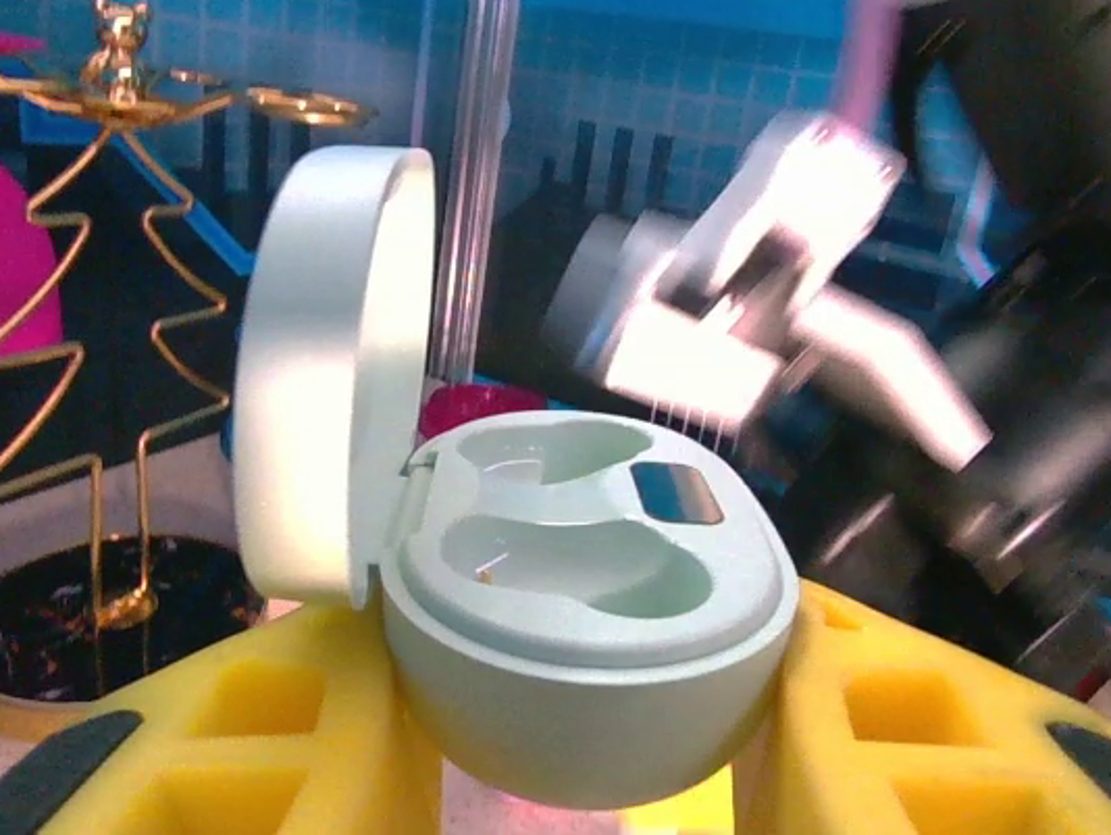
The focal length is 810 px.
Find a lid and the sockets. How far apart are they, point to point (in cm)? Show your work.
Lid: at (338, 377), depth: about 5.4 cm
Sockets: at (598, 554), depth: about 7.3 cm
Offset in the image plane: about 2.5 cm
Depth offset = 7.3 - 5.4 = 1.9 cm
Distance = sqrt(offset in the image plane^2 + depth offset^2) = sqrt(2.5^2 + 1.9^2) = 3.1 cm
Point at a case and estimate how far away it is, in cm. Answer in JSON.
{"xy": [577, 609], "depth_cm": 6.4}
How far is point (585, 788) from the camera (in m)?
0.065
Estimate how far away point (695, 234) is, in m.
0.142
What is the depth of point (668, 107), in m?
0.790
